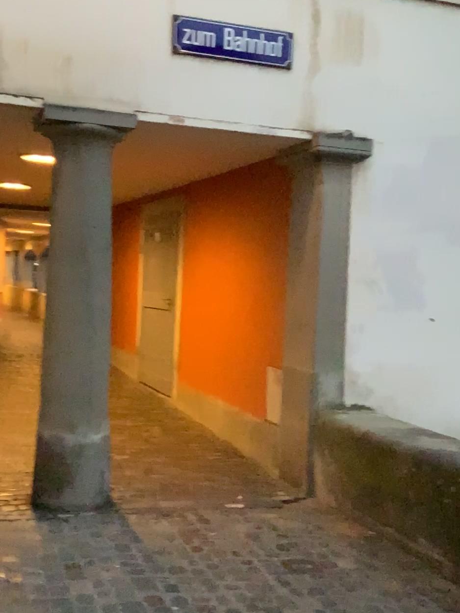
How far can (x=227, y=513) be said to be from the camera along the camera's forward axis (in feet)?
14.6

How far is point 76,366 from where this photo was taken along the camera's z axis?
4.36 m

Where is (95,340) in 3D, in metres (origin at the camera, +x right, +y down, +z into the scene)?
(-0.76, 0.19, 4.39)

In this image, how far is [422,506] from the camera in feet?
12.9

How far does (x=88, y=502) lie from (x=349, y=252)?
218cm

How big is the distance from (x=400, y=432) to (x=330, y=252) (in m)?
1.25

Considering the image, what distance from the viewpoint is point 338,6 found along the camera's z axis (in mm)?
4861

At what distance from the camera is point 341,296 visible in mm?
4952

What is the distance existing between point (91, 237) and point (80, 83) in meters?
0.85

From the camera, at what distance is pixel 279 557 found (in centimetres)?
385

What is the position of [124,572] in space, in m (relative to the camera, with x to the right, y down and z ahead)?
(-0.48, 1.20, 3.53)

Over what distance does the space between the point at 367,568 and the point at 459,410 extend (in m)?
1.16

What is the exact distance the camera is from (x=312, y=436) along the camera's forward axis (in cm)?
477

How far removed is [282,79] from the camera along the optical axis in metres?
4.71

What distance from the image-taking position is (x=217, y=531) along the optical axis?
4.16 metres

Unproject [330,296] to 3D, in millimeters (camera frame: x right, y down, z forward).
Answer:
(639, -64, 4948)

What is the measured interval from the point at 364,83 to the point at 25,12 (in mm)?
2070
